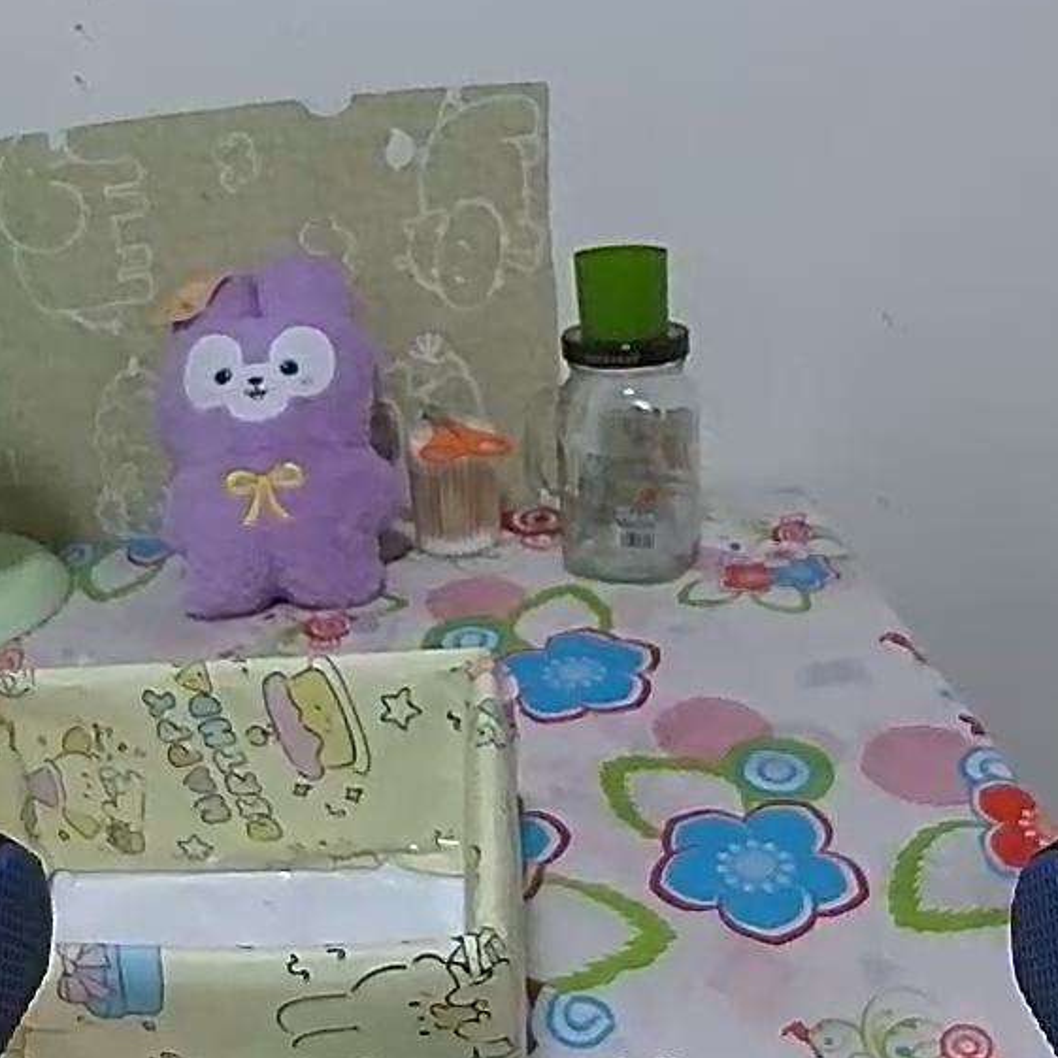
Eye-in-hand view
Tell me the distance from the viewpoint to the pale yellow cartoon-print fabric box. Roughly 393mm.
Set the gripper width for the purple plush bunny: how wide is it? Best guess: 122mm.
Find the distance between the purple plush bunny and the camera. Approximately 631mm.
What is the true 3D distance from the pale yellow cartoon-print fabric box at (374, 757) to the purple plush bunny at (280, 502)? ~268mm
